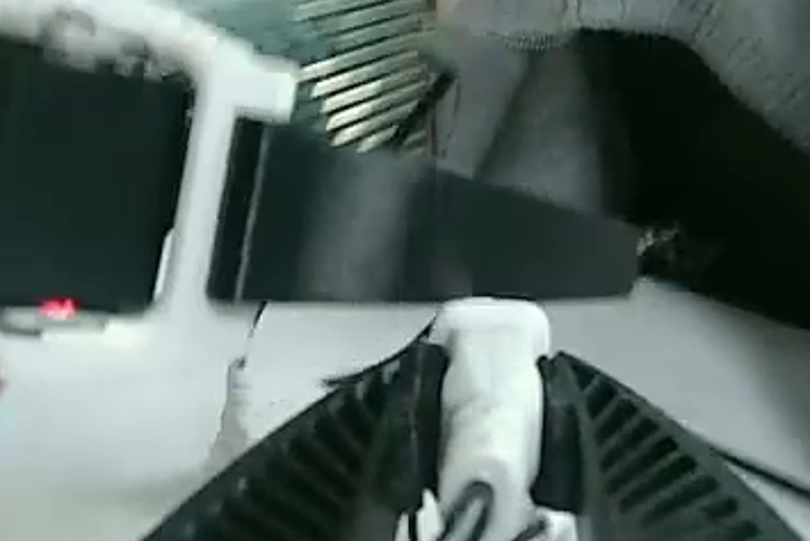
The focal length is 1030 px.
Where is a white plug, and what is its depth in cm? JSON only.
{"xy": [496, 338], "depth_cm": 13.0}
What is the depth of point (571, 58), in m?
0.54
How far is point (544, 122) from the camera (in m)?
0.56
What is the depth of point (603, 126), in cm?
55.5
